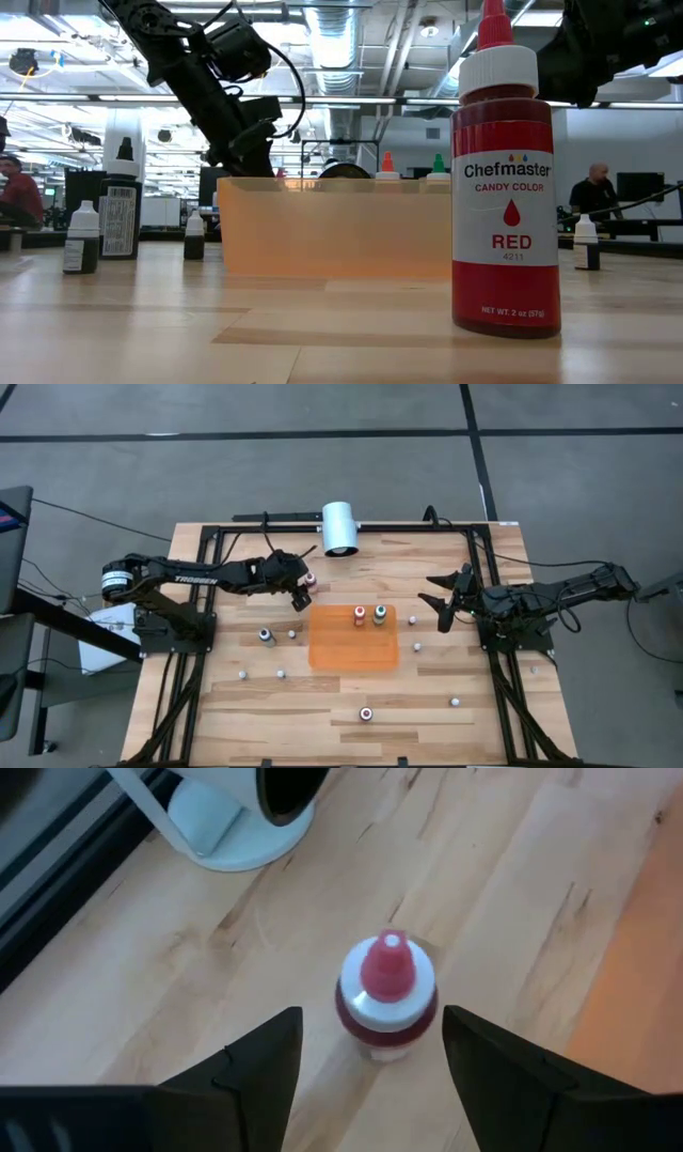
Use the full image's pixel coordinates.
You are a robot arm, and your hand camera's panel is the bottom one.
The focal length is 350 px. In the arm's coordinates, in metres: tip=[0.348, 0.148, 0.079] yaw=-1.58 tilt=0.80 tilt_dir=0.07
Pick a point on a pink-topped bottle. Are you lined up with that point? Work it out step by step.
Pink-topped bottle: pixel (387, 994)
Where the gripper would land, going straight down: (376, 1023)
Gap right in the picture ≈ 0.004 m
Gap up in the picture ≈ 0.006 m
Picture right, in the arm's axes = (cos(yaw), sin(yaw)) = (cos(-1.58), sin(-1.58)) = (-0.009, -1.000)
Picture up, in the arm's axes = (-sin(yaw), cos(yaw)) = (1.000, -0.009)
Move = gap right · picture right + gap up · picture up = 0.004 · (-0.009, -1.000) + 0.006 · (1.000, -0.009) = (0.006, -0.004) m
New position = tip + move = (0.348, 0.148) + (0.006, -0.004) = (0.354, 0.144) m
Distance to move = √(0.006² + (-0.004)²) = 0.007 m
Lined up (within 0.02 m)? 0.007 < 0.02, so yes
